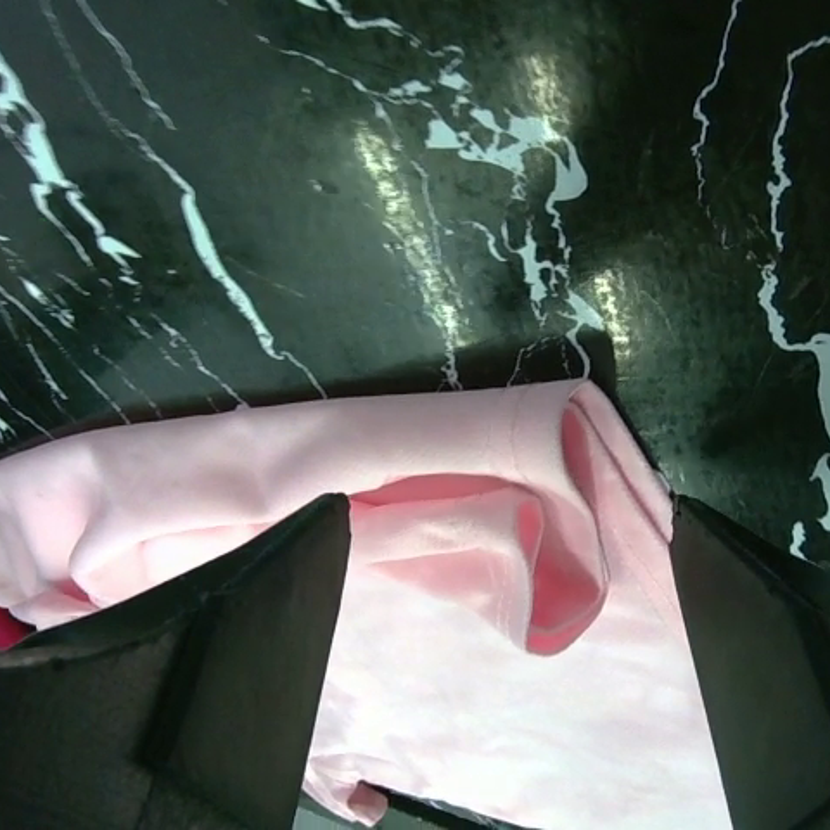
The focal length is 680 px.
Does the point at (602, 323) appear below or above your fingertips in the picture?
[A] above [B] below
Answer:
[A] above
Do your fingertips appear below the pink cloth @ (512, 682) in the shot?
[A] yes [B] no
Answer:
[B] no
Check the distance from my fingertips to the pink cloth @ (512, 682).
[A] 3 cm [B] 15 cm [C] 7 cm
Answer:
[B] 15 cm
